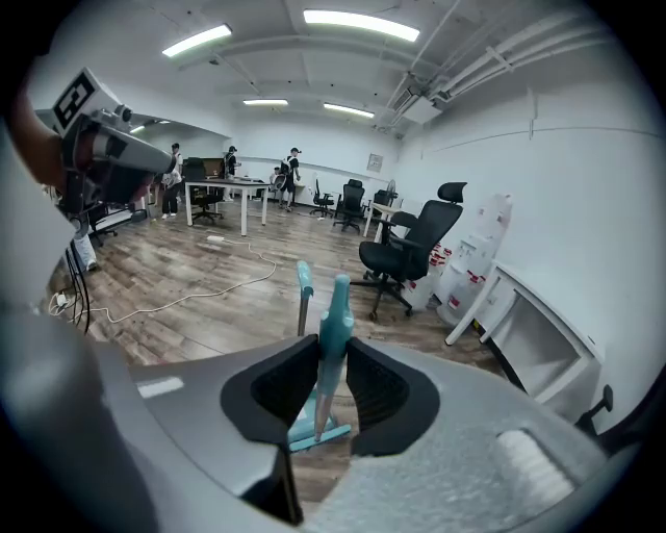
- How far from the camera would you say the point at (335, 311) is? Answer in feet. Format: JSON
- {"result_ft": 0.3}
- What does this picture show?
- It shows a wide-angle view from a gripper grasping a teal object in an office-like room with desks, black chairs and several people in the back.
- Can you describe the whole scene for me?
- A gripper with dark jaws is holding a teal, handle-like object in a large white room with a wood-look floor. Office chairs, white tables and plastic-wrapped packs stand around the room, and a few people in caps are in the background. A white cable runs across the floor on the left.
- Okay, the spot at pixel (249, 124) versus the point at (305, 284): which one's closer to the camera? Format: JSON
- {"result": "point at (305, 284)"}
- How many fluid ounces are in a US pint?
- 16 fluid ounces
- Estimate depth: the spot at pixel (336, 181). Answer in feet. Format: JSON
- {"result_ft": 15.8}
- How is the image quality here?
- It is a brightly lit fisheye view with dark corners and slightly soft detail.
